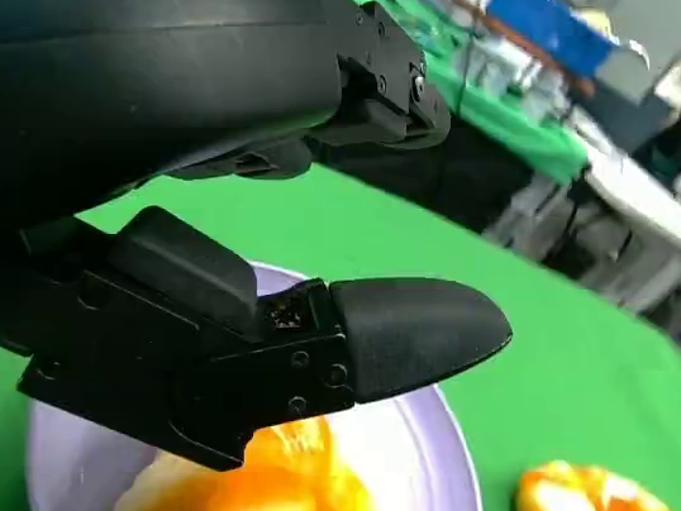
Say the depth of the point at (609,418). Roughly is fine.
Close to 40 cm.
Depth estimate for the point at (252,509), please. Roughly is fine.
Its depth is about 15 cm.
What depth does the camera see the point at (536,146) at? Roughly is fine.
Approximately 85 cm.
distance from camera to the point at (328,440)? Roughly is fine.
21 cm from the camera.
